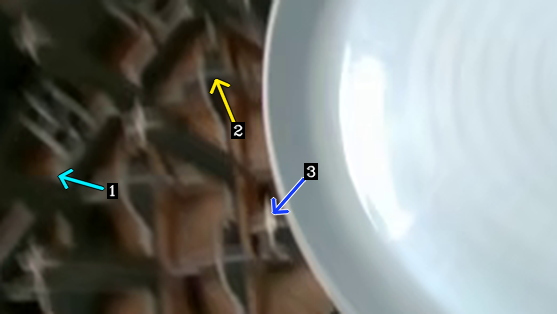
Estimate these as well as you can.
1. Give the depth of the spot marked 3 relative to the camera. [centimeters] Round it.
28
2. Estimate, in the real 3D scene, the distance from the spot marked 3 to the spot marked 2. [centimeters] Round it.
6
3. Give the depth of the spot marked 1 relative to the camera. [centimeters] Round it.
31
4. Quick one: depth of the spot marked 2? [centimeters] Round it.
30
